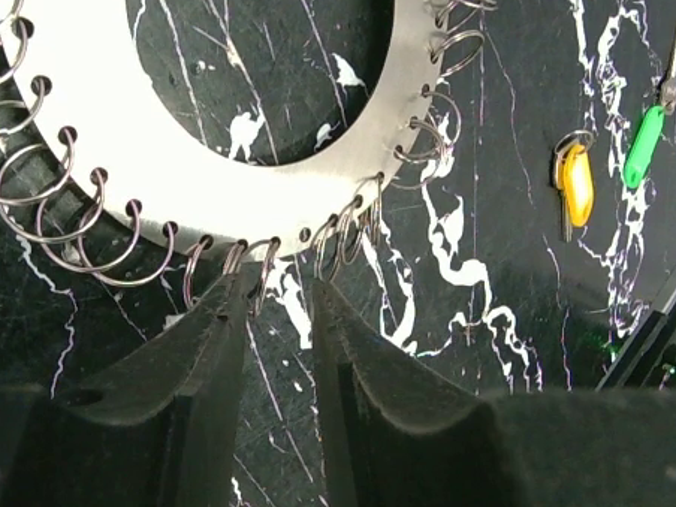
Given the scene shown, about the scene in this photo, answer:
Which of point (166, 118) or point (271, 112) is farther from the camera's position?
point (271, 112)

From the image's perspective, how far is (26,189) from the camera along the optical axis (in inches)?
4.85

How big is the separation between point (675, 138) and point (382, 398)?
379mm

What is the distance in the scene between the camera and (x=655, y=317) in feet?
1.47

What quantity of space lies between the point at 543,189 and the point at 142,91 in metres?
0.20

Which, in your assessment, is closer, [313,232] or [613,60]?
[313,232]

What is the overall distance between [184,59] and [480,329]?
18.6 cm

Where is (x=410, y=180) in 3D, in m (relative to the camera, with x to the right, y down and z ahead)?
(0.026, -0.027, 0.213)

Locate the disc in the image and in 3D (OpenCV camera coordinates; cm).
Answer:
(117, 117), at (-5.2, -3.2, 13.4)

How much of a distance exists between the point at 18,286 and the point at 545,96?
22.6cm

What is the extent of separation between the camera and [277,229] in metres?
0.18

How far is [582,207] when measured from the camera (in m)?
0.30

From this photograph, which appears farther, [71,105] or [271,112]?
[271,112]

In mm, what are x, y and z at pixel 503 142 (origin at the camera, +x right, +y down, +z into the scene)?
(68, -46, 249)

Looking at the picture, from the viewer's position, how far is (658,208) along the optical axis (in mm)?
391

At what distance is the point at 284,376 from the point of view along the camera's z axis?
7.63 inches

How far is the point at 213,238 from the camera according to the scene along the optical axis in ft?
0.53

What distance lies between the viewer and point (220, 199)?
160 millimetres
